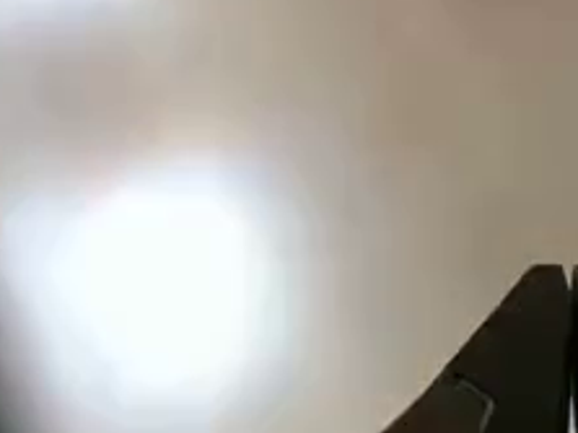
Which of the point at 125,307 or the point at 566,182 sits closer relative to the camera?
the point at 566,182

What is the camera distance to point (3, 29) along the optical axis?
13.86 inches

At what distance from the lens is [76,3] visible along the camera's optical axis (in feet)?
1.041

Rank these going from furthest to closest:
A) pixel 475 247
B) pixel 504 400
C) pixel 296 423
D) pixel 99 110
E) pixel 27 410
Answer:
pixel 27 410 > pixel 99 110 > pixel 296 423 > pixel 475 247 > pixel 504 400

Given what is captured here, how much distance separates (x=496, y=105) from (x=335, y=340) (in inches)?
3.58

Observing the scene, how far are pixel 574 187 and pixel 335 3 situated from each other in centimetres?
8.6

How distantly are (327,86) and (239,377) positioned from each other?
0.104 meters

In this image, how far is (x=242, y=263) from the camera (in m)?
0.279

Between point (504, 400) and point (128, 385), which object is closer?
point (504, 400)

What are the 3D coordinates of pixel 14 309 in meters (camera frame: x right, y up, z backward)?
(-0.107, -0.037, -0.381)

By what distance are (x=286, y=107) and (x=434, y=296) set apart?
0.235 feet

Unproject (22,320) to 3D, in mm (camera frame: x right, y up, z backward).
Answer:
(-103, -41, -378)

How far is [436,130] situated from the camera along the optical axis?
0.709 feet

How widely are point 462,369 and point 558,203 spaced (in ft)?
0.428

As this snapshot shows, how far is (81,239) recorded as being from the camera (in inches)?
13.32

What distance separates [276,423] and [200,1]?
0.443 feet

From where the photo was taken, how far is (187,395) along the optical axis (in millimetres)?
309

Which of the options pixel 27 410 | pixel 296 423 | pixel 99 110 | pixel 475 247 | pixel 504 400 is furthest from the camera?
pixel 27 410

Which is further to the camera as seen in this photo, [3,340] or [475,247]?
[3,340]

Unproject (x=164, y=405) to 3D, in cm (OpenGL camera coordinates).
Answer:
(-4.1, -6.6, -32.0)

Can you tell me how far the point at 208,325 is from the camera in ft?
0.969

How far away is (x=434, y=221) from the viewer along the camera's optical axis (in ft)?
0.728

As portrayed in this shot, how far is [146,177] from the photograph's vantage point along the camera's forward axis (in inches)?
12.01
